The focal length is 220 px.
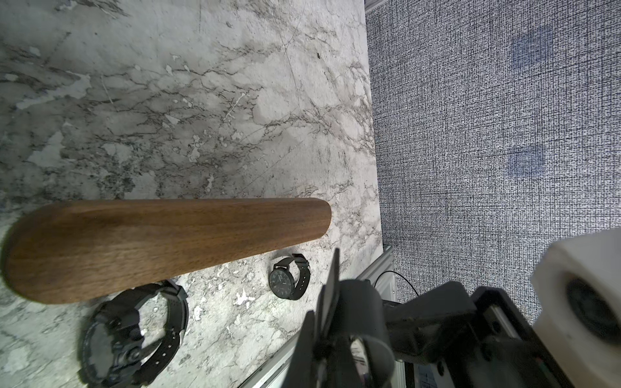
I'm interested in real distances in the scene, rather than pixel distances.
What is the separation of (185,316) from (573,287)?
26.2cm

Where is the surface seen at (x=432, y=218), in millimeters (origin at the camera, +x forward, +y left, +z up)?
(639, -341, -55)

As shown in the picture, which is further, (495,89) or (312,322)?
(495,89)

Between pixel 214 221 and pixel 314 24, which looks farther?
pixel 314 24

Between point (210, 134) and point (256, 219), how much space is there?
119 mm

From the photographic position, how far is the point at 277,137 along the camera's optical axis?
326 millimetres

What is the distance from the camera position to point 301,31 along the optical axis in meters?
0.38

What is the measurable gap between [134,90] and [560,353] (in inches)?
12.53

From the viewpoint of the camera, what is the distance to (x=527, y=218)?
1.712 feet

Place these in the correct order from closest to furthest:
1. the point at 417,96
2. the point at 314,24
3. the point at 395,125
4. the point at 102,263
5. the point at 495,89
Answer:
the point at 102,263, the point at 314,24, the point at 495,89, the point at 417,96, the point at 395,125

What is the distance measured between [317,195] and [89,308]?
308 mm

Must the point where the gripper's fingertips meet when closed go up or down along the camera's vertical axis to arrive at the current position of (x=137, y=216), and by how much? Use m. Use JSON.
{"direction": "up", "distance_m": 0.041}

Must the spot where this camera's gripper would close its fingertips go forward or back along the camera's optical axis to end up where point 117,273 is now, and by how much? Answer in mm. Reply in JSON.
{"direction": "forward", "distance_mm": 26}

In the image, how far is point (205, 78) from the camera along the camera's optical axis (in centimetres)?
24.1

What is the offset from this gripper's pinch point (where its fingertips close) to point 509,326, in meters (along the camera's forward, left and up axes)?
(0.009, -0.093, -0.008)

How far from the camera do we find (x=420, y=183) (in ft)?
2.11

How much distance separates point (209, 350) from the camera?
0.24m

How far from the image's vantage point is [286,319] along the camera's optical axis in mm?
331

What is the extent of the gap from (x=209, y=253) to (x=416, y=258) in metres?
0.67

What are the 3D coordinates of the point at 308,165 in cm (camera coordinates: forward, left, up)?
(38.2, 1.5, 5.3)

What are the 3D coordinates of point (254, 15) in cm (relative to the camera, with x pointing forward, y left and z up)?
(29.6, 8.5, 23.4)

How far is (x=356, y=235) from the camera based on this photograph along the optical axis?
20.53 inches

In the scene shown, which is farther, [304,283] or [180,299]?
[304,283]

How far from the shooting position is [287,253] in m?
0.34

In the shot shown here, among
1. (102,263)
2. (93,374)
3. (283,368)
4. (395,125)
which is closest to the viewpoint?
(102,263)

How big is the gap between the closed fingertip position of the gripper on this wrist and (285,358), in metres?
0.29

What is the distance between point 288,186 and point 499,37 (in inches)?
23.51
